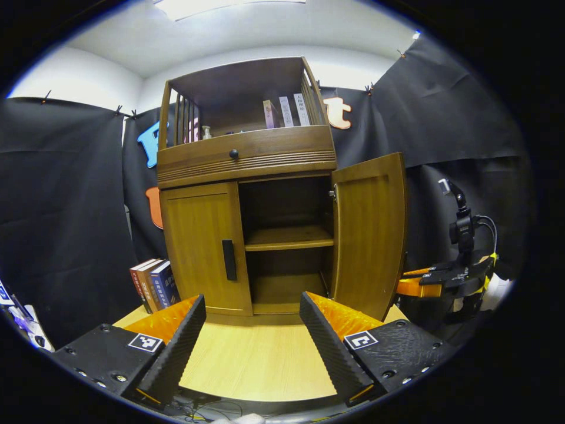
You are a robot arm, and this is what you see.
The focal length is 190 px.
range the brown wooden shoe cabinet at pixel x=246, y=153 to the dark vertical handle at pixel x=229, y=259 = 33.4 centimeters
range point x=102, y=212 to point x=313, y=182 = 112.8 centimeters
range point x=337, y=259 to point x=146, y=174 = 112.5 centimeters
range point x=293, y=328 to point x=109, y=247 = 102.6 centimeters
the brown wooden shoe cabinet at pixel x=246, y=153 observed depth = 48.3 centimeters
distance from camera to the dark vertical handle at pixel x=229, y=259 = 48.2 centimeters
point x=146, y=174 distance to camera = 90.0 centimeters
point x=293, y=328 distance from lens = 53.4 centimeters
